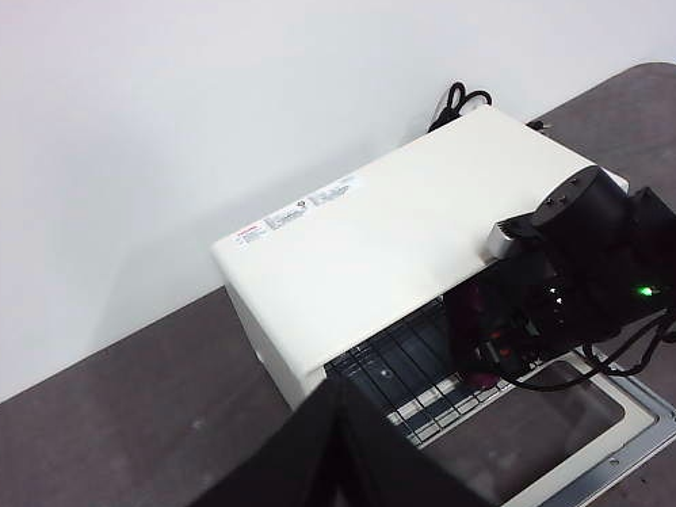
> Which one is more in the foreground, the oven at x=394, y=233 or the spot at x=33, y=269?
the oven at x=394, y=233
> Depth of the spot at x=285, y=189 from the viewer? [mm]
about 859 millimetres
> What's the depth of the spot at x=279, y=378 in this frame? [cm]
about 65.0 centimetres
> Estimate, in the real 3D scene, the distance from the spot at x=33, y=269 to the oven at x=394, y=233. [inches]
about 17.5 inches
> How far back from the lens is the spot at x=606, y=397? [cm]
about 64.5 centimetres
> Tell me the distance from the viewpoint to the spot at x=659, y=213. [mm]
about 413 millimetres
